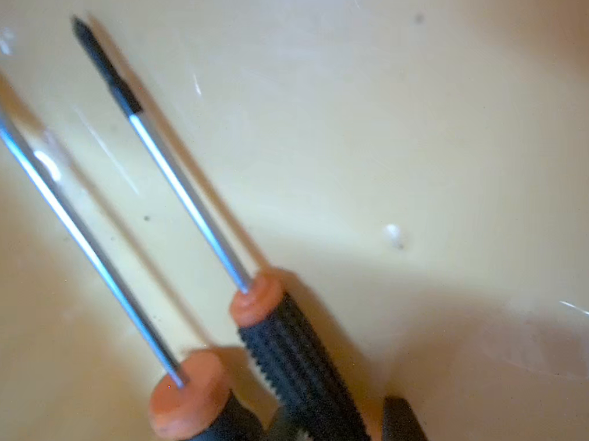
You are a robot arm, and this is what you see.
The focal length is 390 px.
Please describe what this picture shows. Two screwdrivers with orange and black handles lie side by side on a glossy cream surface, with a dark object partly in view at the bottom edge.
distance from camera to the surface at <131, 256> in metres? 0.094
Determine whether the surface at <332, 399> is positioned at a distance of less than 0.12 meters from the camera. Return a boolean. True
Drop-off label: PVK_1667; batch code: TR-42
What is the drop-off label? The drop-off label is PVK_1667.
Taking depth into account, what's the distance between the surface at <352, 148> and the screwdriver at <296, 343> in metres? 0.040
Need depth of the screwdriver at <296, 343> from the camera. I need it in metres. 0.084
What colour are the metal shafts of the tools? Shiny silver
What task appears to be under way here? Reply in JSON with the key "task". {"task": "possibly picking up or handling a screwdriver"}
